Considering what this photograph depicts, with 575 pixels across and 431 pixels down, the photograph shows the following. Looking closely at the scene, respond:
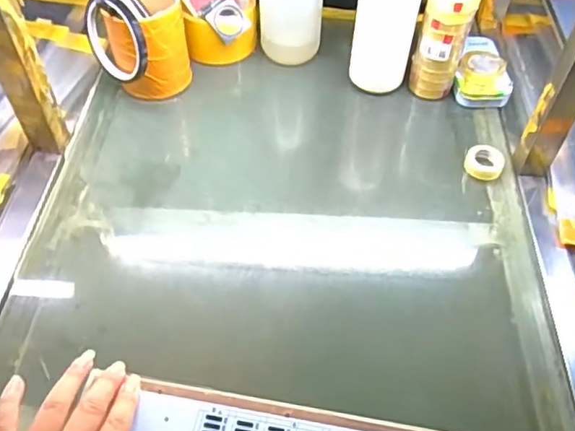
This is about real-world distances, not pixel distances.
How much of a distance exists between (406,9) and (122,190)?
13.45 inches

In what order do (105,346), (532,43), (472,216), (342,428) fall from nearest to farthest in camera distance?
(342,428) → (105,346) → (472,216) → (532,43)

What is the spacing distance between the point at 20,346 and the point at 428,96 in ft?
1.591

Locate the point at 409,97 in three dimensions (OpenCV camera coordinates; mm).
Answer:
(143, -138, 647)

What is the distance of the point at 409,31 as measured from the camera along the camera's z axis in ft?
1.917

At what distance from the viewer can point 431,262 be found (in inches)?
19.76

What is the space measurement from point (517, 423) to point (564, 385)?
52mm

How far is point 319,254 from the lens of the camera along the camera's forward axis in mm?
504

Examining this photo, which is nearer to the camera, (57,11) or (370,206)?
(370,206)

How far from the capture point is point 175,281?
19.15 inches

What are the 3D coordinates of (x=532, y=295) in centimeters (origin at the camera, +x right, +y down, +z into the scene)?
(21.7, 7.1, 48.3)

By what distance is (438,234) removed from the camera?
52.3 cm

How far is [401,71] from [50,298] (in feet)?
1.403

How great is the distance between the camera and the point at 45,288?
483 millimetres

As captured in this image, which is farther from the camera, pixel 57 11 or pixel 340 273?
pixel 57 11

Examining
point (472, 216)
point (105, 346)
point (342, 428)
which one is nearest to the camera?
point (342, 428)

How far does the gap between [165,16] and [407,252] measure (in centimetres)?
33.6

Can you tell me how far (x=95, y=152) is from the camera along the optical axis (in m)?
0.584

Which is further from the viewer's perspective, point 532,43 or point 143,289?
point 532,43

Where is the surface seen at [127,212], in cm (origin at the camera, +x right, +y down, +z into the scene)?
(-15.2, -0.3, 53.5)

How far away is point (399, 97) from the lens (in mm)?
653

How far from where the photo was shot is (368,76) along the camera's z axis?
0.626 meters

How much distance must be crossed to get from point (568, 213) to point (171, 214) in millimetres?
382
